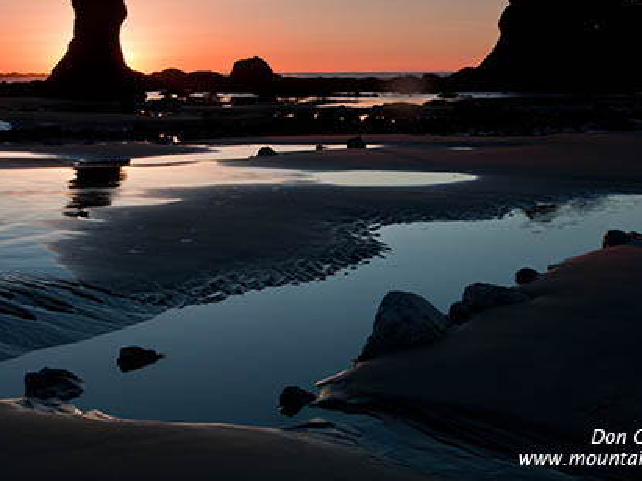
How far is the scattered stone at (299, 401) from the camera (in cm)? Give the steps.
Endpoints: (277, 399), (316, 399)
True size ≈ 26.7 cm
Apparent size = 316 − 277 = 39 px
Focal length ≈ 680 px
Depth = focal length × true size ÷ apparent size = 680 × 26.7 ÷ 39 = 465.5 cm
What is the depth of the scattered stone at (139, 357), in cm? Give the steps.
Endpoints: (116, 366), (164, 354)
True size ≈ 40.0 cm
Apparent size = √((164 − 116)² + (366 − 354)²) = 49 px
Depth = focal length × true size ÷ apparent size = 680 × 40.0 ÷ 49 = 555.1 cm
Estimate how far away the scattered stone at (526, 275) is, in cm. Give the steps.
Endpoints: (514, 280), (541, 273)
True size ≈ 31.6 cm
Apparent size = √((541 − 514)² + (280 − 273)²) = 28 px
Depth = focal length × true size ÷ apparent size = 680 × 31.6 ÷ 28 = 767.4 cm
